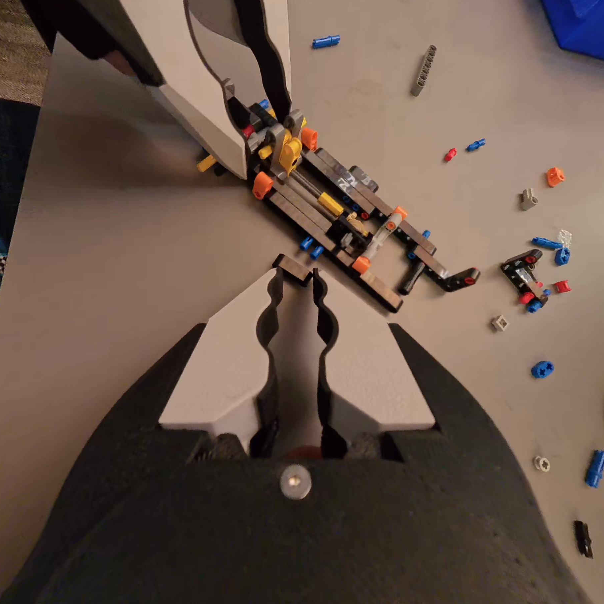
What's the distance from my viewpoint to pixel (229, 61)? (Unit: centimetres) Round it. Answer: 18 centimetres.
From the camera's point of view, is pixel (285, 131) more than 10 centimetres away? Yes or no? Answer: Yes.
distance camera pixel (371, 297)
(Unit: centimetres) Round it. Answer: 17 centimetres.
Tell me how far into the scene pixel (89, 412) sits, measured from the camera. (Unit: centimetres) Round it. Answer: 12 centimetres.
